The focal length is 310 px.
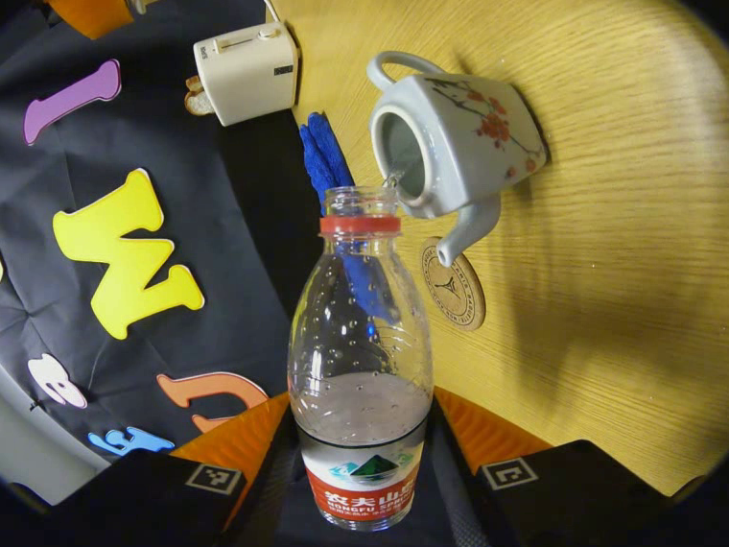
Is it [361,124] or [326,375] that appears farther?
[361,124]

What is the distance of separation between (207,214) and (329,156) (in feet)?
0.97

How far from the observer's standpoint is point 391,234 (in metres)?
0.10

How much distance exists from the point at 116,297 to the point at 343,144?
0.57 meters

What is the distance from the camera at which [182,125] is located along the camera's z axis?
1.544 feet

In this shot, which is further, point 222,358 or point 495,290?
point 222,358

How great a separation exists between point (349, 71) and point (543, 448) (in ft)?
1.12

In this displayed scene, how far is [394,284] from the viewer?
10.5 centimetres

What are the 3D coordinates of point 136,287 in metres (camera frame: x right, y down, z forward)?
(-0.467, 0.035, 0.504)

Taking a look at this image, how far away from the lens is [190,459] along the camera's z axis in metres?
0.07

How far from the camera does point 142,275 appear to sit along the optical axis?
0.50 metres

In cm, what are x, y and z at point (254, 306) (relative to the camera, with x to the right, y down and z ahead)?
(-21.7, 7.5, 57.6)

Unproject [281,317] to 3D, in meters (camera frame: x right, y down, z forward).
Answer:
(-0.166, 0.100, 0.593)

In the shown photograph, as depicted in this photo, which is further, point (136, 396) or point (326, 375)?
point (136, 396)

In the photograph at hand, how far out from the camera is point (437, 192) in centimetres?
10.0

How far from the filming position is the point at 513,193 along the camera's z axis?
0.453 feet

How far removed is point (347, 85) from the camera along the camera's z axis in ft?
0.85

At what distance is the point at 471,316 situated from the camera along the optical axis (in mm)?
221

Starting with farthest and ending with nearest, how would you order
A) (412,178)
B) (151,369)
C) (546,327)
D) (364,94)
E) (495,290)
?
(151,369), (364,94), (495,290), (546,327), (412,178)

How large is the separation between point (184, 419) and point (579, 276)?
864 mm

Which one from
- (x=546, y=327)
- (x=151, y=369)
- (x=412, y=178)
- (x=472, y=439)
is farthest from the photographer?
(x=151, y=369)

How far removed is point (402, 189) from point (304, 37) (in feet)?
1.23
